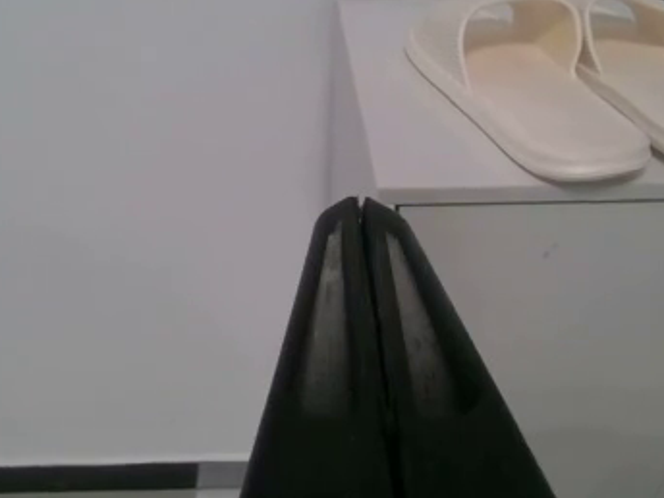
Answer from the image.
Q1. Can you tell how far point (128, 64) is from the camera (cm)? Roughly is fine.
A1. about 47 cm

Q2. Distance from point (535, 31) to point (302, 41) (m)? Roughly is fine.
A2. about 0.19 m

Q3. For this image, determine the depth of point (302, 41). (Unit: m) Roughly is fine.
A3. about 0.47 m

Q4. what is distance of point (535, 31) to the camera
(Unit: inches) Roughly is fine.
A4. about 13 in

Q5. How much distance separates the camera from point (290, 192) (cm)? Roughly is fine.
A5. about 55 cm

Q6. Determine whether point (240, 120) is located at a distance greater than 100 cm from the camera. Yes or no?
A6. no

